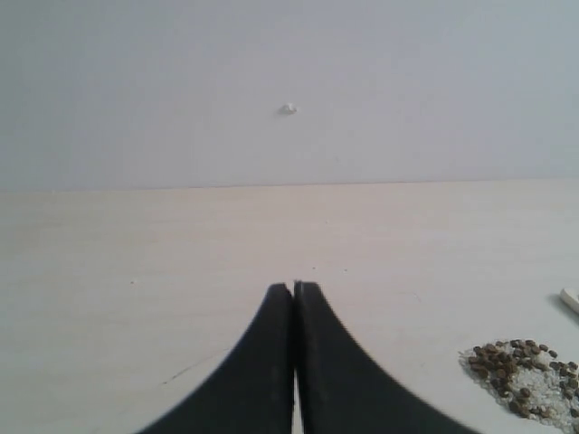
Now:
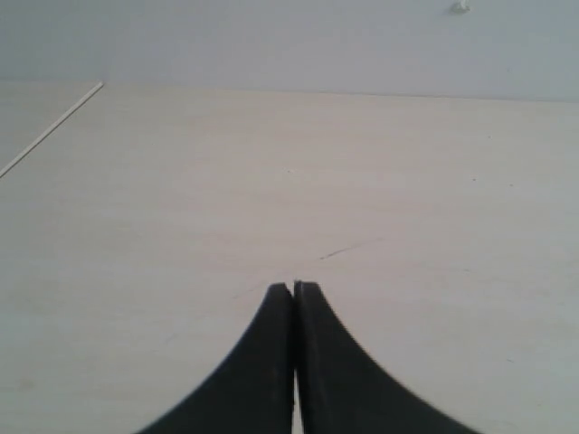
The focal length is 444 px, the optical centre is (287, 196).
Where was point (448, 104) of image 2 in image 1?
[289, 193]
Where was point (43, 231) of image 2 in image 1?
out of view
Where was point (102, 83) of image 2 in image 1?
out of view
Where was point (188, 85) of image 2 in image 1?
[17, 191]
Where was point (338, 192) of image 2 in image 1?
[184, 300]
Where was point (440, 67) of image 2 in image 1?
[278, 160]
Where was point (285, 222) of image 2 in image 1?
[125, 346]
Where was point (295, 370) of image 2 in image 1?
on the gripper
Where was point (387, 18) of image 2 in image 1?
[224, 120]
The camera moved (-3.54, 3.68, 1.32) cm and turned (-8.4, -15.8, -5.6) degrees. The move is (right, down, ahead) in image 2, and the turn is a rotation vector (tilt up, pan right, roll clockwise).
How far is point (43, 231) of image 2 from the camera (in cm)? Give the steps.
Match in image 1: out of view, so can't triangulate
Depth by eye ≈ 41.0 cm
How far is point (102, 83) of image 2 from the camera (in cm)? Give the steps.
Match in image 1: out of view, so can't triangulate
Depth by eye ≈ 70.2 cm
